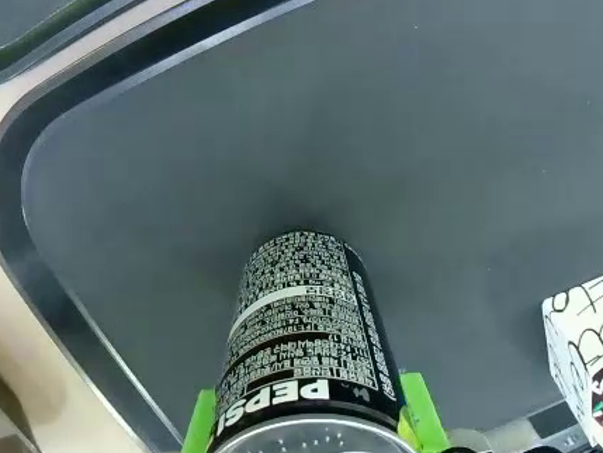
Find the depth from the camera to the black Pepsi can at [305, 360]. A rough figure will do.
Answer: 118 millimetres
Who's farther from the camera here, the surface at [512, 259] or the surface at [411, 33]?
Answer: the surface at [512, 259]
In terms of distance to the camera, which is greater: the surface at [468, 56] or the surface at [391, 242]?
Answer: the surface at [391, 242]
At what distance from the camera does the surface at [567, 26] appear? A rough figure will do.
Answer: 169 millimetres
